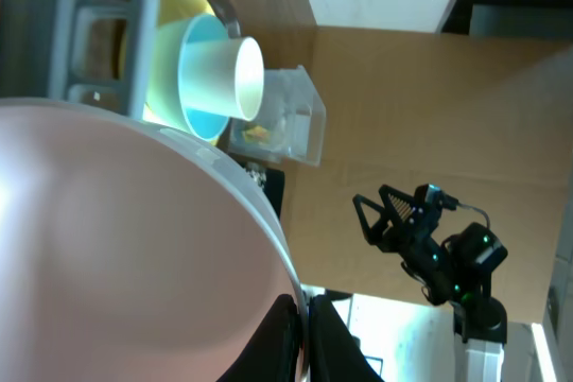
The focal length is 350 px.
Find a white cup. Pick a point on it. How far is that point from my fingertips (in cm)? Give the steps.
Where the fingertips would meet: at (295, 313), depth: about 9.5 cm
White cup: at (222, 65), depth: about 29.7 cm
Ahead = object depth - fingertip depth = 29.7 - 9.5 = 20.2 cm
Right of the fingertips: about -6.5 cm
Down from the fingertips: about -14.3 cm
Distance = sqrt(ahead^2 + right^2 + down^2) = sqrt(20.2^2 + (-6.5)^2 + (-14.3)^2) = 25.6 cm
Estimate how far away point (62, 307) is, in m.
0.14
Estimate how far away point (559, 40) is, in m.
0.93
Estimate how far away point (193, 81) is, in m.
0.30
